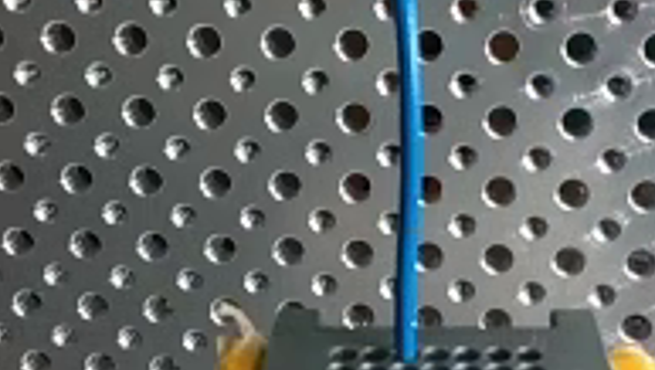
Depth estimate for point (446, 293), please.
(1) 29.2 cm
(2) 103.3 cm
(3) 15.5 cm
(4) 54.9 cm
1

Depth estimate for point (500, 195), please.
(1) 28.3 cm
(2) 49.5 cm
1

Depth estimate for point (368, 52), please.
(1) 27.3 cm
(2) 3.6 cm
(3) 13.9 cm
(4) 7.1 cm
1

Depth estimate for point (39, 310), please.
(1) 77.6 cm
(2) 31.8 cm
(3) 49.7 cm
2

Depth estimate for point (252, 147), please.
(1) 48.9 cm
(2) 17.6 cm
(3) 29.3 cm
3

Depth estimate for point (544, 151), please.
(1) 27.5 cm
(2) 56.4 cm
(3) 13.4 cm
1

